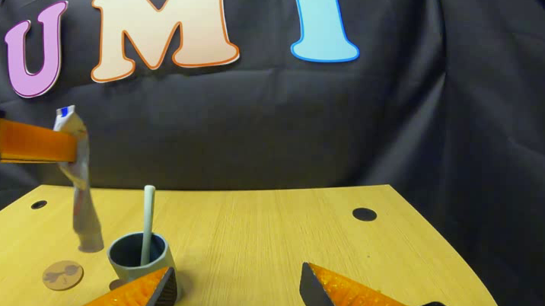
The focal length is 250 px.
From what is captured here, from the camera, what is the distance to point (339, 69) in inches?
20.87

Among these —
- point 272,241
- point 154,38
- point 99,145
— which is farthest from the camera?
point 99,145

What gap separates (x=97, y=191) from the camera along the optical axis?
55.7 cm

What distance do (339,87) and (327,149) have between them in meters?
0.175

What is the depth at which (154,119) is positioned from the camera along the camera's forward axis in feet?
1.731

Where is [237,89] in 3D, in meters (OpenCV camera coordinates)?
(-0.074, -0.162, 0.526)

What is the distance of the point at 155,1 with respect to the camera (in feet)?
1.386

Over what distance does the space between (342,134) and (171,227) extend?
18.08 inches

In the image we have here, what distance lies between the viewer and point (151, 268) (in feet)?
0.686

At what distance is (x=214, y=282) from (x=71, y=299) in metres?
0.230

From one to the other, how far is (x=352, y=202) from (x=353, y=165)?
0.430ft

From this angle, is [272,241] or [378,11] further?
[378,11]

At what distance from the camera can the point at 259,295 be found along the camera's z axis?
0.275 metres

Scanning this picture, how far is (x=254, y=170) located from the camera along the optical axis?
1.969 feet

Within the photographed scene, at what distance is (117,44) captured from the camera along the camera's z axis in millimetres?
443

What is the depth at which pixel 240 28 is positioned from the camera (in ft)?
1.579

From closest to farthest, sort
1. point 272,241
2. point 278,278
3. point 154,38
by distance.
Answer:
1. point 278,278
2. point 272,241
3. point 154,38

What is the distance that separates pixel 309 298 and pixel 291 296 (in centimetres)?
18.9

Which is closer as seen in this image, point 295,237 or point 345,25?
point 295,237

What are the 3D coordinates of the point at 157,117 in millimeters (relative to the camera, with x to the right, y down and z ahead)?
(-268, -99, 527)

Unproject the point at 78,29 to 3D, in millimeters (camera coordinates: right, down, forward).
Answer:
(-481, -385, 401)

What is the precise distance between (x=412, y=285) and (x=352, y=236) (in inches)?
6.38

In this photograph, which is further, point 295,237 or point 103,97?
point 103,97
